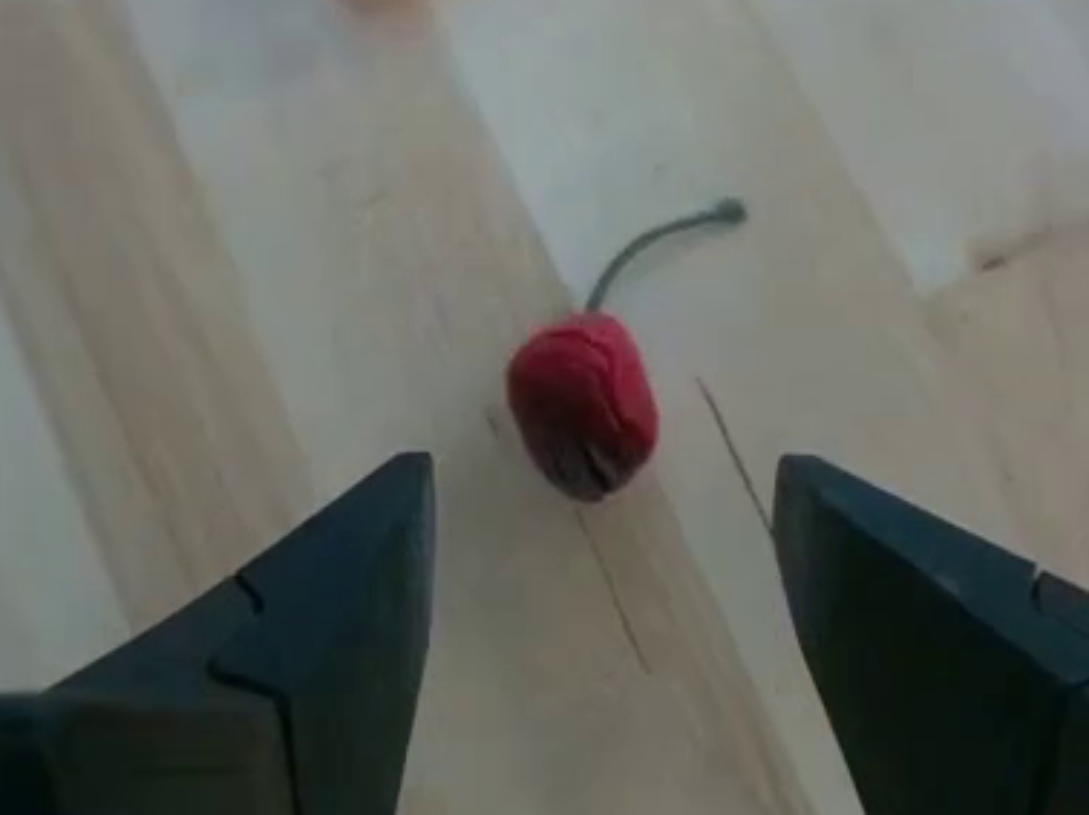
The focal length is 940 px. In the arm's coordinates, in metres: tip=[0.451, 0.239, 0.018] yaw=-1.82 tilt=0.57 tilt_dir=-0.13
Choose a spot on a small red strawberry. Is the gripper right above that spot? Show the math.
Small red strawberry: pixel (580, 395)
Where the gripper would land: (629, 504)
Gap right in the picture ≈ -0.006 m
Gap up in the picture ≈ 0.013 m
Picture right, in the arm's axes = (cos(yaw), sin(yaw)) = (cos(-1.82), sin(-1.82)) = (-0.247, -0.969)
Picture up, in the arm's axes = (-sin(yaw), cos(yaw)) = (0.969, -0.247)
Move = gap right · picture right + gap up · picture up = -0.006 · (-0.247, -0.969) + 0.013 · (0.969, -0.247) = (0.014, 0.003) m
New position = tip + move = (0.451, 0.239) + (0.014, 0.003) = (0.465, 0.242) m
Length of the move = √(0.014² + 0.003²) = 0.014 m
Lined up (within 0.02 m)? 0.014 < 0.02, so yes
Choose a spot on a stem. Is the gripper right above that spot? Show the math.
Stem: pixel (727, 211)
Where the gripper would land: (629, 504)
Gap right in the picture ≈ 0.015 m
Gap up in the picture ≈ 0.042 m
Picture right, in the arm's axes = (cos(yaw), sin(yaw)) = (cos(-1.82), sin(-1.82)) = (-0.247, -0.969)
Picture up, in the arm's axes = (-sin(yaw), cos(yaw)) = (0.969, -0.247)
Move = gap right · picture right + gap up · picture up = 0.015 · (-0.247, -0.969) + 0.042 · (0.969, -0.247) = (0.037, -0.025) m
New position = tip + move = (0.451, 0.239) + (0.037, -0.025) = (0.488, 0.214) m
Length of the move = √(0.037² + (-0.025)²) = 0.045 m
Lined up (within 0.02 m)? 0.045 ≥ 0.02, so no
